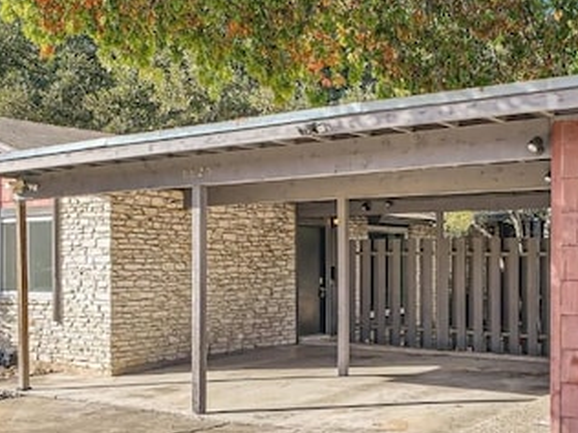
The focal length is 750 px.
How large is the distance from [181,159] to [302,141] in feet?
5.41

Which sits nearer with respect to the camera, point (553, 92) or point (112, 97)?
point (553, 92)

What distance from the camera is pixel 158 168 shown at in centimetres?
808

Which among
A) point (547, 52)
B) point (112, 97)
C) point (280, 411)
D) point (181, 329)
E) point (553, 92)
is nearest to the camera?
point (553, 92)

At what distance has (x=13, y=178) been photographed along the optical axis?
9.44 metres

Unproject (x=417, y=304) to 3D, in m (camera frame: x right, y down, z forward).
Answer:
(2.17, 1.48, 12.47)

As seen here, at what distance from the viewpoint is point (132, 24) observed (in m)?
8.31

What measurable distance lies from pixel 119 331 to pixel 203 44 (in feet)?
13.3

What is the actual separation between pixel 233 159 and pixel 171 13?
78.2 inches

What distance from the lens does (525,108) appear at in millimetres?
5182

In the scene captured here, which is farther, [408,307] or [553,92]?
[408,307]

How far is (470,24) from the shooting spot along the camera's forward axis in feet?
30.3

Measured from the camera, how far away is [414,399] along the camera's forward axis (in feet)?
26.6

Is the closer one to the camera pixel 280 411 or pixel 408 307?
pixel 280 411

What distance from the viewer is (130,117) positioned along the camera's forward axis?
20.9 m

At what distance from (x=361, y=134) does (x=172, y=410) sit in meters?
3.61

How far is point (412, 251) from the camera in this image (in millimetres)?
12589

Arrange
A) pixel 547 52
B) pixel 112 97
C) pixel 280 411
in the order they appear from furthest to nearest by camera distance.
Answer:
pixel 112 97 > pixel 547 52 > pixel 280 411

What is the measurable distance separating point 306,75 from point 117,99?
1222cm

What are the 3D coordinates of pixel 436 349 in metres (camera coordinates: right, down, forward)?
(2.42, 2.19, 12.14)

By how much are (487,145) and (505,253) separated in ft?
20.2

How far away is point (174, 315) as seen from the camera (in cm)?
1099

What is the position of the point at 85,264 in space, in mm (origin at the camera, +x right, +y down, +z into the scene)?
(-2786, 659, 10395)
